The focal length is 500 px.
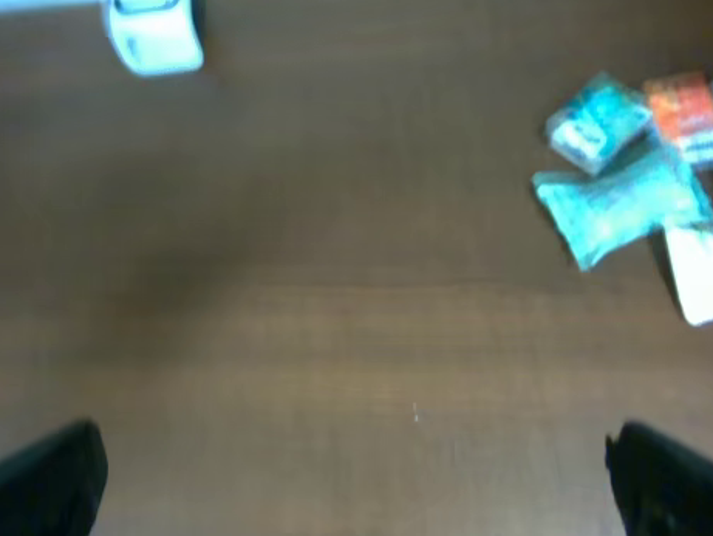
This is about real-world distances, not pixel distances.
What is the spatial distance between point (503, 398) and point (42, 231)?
17.98 inches

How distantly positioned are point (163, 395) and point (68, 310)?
12.9 centimetres

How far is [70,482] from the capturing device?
0.084m

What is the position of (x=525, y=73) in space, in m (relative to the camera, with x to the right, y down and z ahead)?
(0.174, -0.200, 0.516)

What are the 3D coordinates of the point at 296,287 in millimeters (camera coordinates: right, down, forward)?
(-53, 17, 440)

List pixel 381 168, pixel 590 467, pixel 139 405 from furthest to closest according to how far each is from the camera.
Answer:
pixel 381 168
pixel 139 405
pixel 590 467

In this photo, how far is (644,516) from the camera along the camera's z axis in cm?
8.5

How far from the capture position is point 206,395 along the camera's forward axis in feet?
1.335

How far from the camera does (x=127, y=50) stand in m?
0.548

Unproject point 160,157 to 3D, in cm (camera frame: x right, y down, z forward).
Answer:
(-20.3, -11.4, 51.4)

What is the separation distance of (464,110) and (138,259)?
1.143ft

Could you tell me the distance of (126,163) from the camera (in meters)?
0.516

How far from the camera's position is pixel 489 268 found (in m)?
0.430

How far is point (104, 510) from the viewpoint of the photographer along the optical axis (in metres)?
0.378

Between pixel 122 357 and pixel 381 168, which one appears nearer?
pixel 122 357

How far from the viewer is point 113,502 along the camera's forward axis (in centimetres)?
37.9

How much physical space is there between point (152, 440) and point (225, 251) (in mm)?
170

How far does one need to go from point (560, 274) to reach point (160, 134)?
0.421 meters

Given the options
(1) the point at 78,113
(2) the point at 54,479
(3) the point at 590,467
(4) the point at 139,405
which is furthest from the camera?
(1) the point at 78,113

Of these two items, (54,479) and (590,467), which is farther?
(590,467)

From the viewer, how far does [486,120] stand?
0.496m

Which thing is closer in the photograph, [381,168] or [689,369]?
[689,369]

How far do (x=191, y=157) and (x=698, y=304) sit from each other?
0.476m
